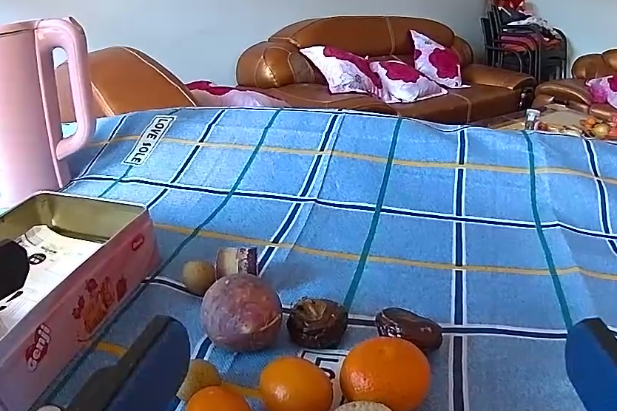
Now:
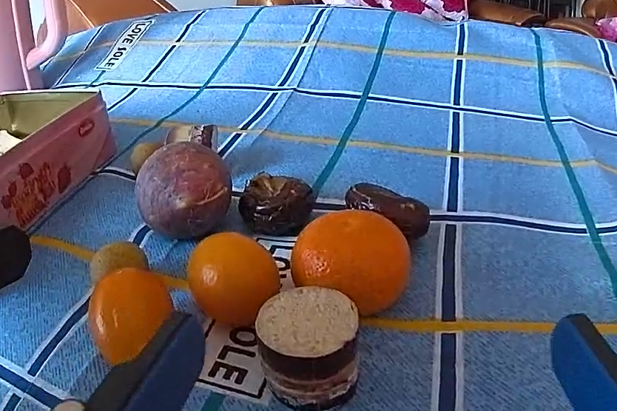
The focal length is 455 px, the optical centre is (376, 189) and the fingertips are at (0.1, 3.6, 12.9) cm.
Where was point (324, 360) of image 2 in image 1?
out of view
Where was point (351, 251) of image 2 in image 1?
[388, 374]
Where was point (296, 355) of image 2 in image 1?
out of view
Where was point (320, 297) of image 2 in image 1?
[370, 410]
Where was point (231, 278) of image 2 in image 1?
[297, 393]
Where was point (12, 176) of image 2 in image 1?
[81, 290]
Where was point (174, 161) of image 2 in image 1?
[238, 294]
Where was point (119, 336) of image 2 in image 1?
out of view
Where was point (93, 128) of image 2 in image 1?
[143, 242]
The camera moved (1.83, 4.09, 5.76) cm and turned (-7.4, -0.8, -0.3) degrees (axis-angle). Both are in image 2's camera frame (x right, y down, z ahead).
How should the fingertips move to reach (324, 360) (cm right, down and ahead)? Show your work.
Same point in image 1: out of view, so can't triangulate
Estimated depth ≈ 12.7 cm
Right of the camera ≈ -1.5 cm
Down from the camera ≈ 5.1 cm
From the fingertips = (right, down, depth) − fingertips = (-1.5, 5.1, 12.7) − (0.1, 3.6, 12.9) = (-1.6, 1.5, -0.2) cm
Between the fingers? maybe
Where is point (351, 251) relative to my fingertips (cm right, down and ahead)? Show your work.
Same point in image 1: (388, 374)
Lens distortion: too large to triangulate
Estimated depth ≈ 16.8 cm
Right of the camera = (x − centre x) × depth / focal length = (351 − 376) × 16.8 / 455 = -0.9 cm
Down from the camera = (y − centre y) × depth / focal length = (251 − 189) × 16.8 / 455 = 2.3 cm
From the fingertips = (right, down, depth) − fingertips = (-0.9, 2.3, 16.8) − (0.1, 3.6, 12.9) = (-1.0, -1.3, 3.9) cm
Between the fingers? no
